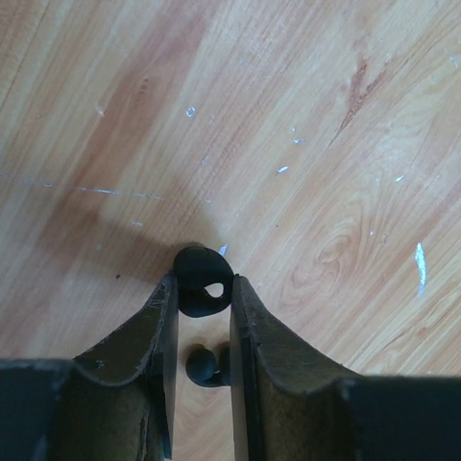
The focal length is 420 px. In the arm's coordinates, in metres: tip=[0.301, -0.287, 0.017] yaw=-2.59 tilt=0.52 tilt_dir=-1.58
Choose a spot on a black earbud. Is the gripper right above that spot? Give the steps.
Black earbud: at (209, 372)
Going straight down, the gripper lands at: (206, 283)
Error right in the image ≈ 0.002 m
Error up in the image ≈ -0.042 m
Image right, in the arm's axes = (cos(yaw), sin(yaw)) = (cos(-2.59), sin(-2.59)) = (-0.852, -0.524)
Image up, in the arm's axes = (-sin(yaw), cos(yaw)) = (0.524, -0.852)
Move = error right × image right + error up × image up = 0.002 × (-0.852, -0.524) + (-0.042) × (0.524, -0.852) = (-0.024, 0.035) m
Target = tip + move = (0.301, -0.287) + (-0.024, 0.035) = (0.277, -0.252) m
Length of the move = √((-0.024)² + 0.035²) = 0.042 m
Lined up (within 0.02 m)? 0.042 ≥ 0.02, so no
